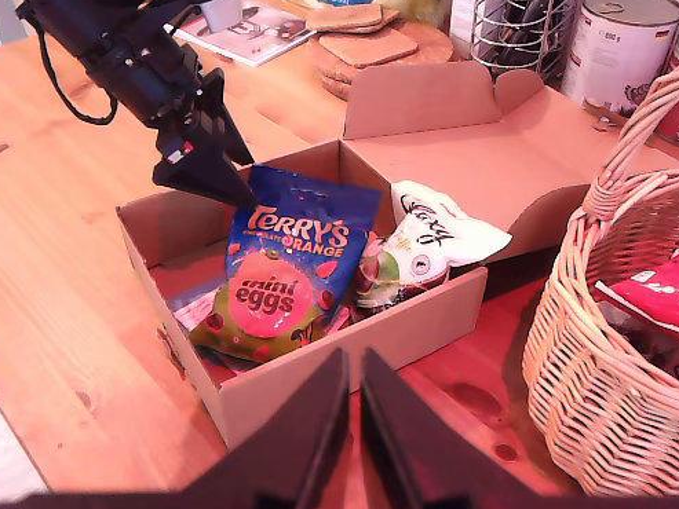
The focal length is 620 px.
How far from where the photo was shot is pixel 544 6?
2.275 ft

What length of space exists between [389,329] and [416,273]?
0.047m

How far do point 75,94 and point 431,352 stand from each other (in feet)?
1.794

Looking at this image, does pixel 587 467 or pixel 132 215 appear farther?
pixel 132 215

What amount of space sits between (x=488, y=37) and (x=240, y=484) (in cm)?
75.2

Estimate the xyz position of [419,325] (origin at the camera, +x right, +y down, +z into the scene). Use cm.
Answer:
(5.5, 4.8, 42.6)

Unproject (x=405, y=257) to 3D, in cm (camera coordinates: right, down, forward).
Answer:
(4.6, 0.2, 43.6)

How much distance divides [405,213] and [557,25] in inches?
15.60

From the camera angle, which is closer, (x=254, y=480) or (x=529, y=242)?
(x=254, y=480)

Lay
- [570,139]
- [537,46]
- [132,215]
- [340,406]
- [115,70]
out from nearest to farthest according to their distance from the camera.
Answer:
1. [340,406]
2. [115,70]
3. [132,215]
4. [570,139]
5. [537,46]

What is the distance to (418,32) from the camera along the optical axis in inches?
31.42

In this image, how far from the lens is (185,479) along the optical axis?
1.281ft

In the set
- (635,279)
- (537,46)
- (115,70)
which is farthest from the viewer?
(537,46)

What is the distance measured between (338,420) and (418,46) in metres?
0.734

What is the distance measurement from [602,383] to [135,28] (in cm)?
35.0

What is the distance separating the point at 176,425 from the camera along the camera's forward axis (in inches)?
16.48

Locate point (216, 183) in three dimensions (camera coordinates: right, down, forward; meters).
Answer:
(-0.089, -0.051, 0.450)

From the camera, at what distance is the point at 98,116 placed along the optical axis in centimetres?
71.0

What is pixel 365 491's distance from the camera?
386 millimetres

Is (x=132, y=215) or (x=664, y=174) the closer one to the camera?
(x=664, y=174)

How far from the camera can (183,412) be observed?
426 mm

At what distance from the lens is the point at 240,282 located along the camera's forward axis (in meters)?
0.456

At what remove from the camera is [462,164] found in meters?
0.554
